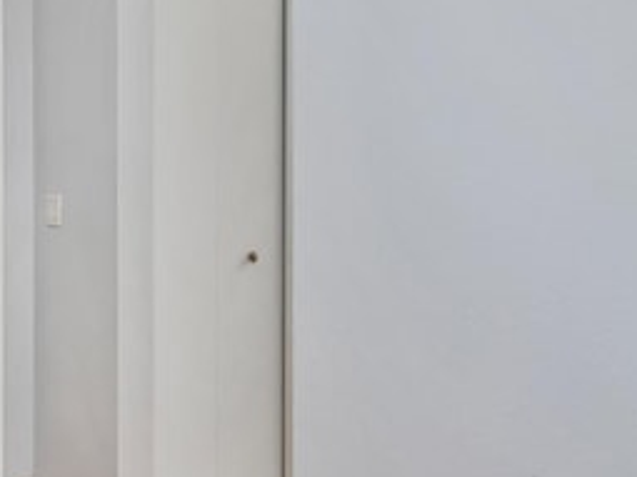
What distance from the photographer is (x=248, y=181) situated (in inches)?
102

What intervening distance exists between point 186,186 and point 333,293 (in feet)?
3.55

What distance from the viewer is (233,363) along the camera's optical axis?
8.44 feet

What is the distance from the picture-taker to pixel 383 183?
1384mm

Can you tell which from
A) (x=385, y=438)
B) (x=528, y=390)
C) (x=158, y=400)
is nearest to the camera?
(x=528, y=390)

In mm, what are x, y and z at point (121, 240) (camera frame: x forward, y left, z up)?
(2155, 622, -7)

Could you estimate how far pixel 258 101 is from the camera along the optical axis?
2.61 m

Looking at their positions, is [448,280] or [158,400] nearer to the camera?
[448,280]

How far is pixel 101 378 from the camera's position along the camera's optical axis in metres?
2.25

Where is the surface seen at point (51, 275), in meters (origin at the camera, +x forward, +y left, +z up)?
(2.50, 0.99, -0.14)

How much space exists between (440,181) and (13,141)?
1.86 m

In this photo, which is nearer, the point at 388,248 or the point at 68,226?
the point at 388,248

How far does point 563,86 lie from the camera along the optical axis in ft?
3.74

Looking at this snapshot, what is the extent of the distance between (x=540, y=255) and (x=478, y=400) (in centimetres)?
27

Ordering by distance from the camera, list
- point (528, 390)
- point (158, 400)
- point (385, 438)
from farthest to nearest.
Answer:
point (158, 400)
point (385, 438)
point (528, 390)

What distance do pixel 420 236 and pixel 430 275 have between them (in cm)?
7

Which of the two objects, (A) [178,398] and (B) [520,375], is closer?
(B) [520,375]

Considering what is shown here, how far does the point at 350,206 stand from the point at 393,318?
0.78 feet

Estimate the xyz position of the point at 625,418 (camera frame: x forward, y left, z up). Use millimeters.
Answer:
(1083, -422, -253)

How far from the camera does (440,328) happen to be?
1.30 m

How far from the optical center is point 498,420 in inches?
48.2

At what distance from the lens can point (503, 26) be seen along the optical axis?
1.21m

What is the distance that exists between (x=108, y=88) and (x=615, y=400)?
5.49 feet
